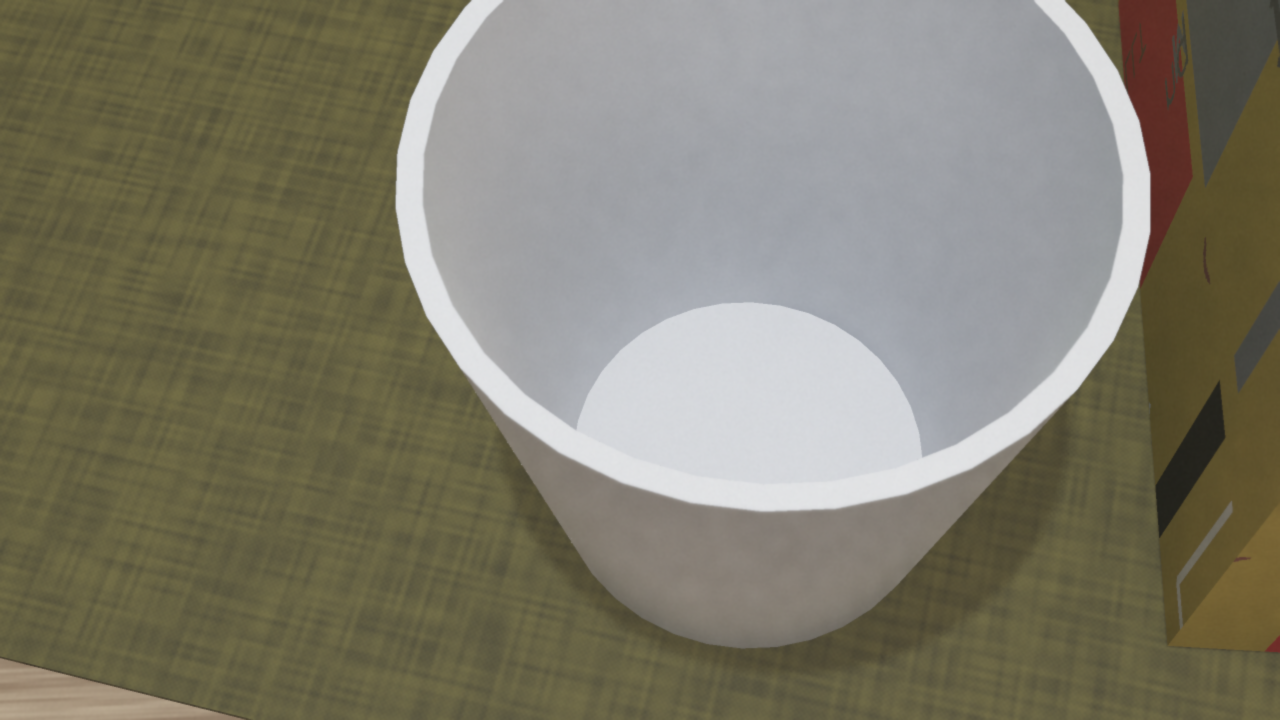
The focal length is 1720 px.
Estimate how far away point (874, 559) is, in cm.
20.9
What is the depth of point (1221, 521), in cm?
23.0
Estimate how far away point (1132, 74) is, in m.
0.295
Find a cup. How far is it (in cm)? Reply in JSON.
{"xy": [770, 275], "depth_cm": 27.3}
